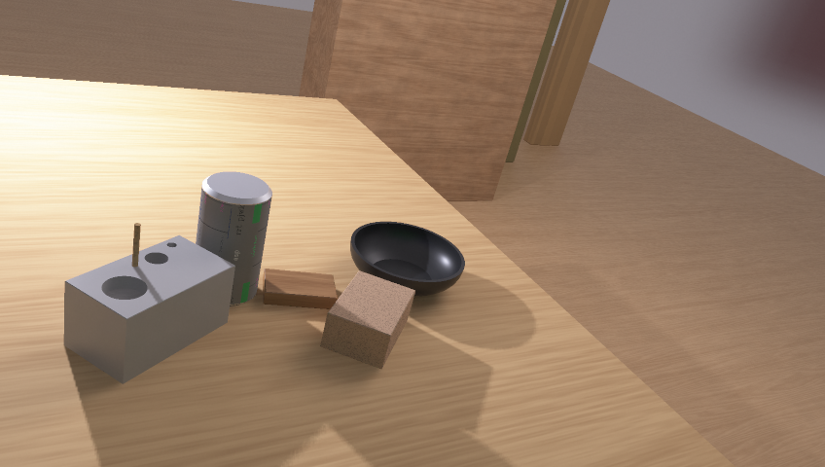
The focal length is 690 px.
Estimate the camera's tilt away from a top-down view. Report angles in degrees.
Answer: 64 degrees
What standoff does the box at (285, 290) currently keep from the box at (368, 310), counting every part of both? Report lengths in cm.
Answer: 1.0 centimeters
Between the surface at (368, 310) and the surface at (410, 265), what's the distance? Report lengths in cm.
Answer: 18.8 centimeters
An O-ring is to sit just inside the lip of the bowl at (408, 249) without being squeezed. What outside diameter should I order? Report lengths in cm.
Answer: 12.9 centimeters
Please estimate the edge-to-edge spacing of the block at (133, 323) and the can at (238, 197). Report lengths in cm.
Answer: 0.6 centimeters
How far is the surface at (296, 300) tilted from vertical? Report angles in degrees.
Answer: 1 degree
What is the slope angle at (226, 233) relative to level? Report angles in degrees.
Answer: 90 degrees
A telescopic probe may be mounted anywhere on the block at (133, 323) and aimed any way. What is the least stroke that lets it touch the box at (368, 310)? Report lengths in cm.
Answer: 9.3 centimeters
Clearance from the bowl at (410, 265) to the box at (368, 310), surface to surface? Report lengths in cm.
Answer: 1.7 centimeters
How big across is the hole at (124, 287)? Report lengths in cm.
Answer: 3.5 centimeters
